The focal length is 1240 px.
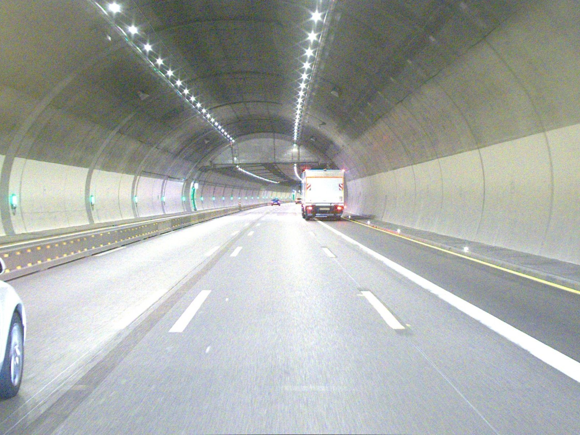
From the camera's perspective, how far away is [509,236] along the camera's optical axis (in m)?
35.7

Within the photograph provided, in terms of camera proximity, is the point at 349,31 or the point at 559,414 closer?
the point at 559,414

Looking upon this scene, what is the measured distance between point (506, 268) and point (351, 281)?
5760mm

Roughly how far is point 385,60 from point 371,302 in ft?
92.1

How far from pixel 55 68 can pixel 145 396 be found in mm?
33760

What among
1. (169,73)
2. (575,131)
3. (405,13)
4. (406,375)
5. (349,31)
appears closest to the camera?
(406,375)

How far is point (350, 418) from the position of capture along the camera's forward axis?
343 inches

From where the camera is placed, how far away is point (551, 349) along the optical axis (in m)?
12.9

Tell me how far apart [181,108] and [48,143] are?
80.7 feet

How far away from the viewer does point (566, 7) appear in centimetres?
2304

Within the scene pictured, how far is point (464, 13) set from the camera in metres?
29.9

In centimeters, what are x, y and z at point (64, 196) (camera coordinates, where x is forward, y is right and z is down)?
(5662, -1026, -96)

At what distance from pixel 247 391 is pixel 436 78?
31642 mm

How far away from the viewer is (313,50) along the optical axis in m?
52.4

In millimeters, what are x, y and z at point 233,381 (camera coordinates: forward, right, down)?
(10406, -473, 1368)

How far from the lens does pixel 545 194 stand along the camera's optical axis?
31972 millimetres

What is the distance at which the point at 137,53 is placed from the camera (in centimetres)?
4864

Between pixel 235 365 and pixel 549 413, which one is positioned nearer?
pixel 549 413

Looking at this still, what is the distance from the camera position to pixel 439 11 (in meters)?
31.6

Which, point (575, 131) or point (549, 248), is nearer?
point (575, 131)

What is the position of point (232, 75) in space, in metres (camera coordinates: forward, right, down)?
(67.34, -3.09, -7.66)

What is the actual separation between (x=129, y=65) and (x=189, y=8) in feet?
26.8

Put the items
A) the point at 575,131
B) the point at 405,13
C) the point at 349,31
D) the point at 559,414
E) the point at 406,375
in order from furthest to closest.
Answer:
1. the point at 349,31
2. the point at 405,13
3. the point at 575,131
4. the point at 406,375
5. the point at 559,414
